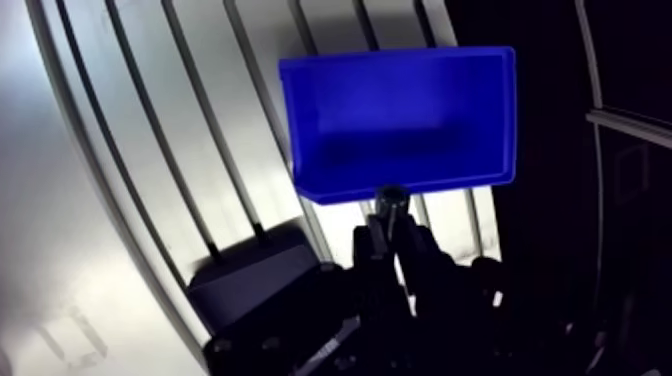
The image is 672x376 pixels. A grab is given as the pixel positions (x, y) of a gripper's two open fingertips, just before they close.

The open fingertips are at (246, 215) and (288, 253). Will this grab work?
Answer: No

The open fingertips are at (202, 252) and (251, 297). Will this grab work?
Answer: Yes

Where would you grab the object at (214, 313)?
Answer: [[207, 247], [266, 291]]

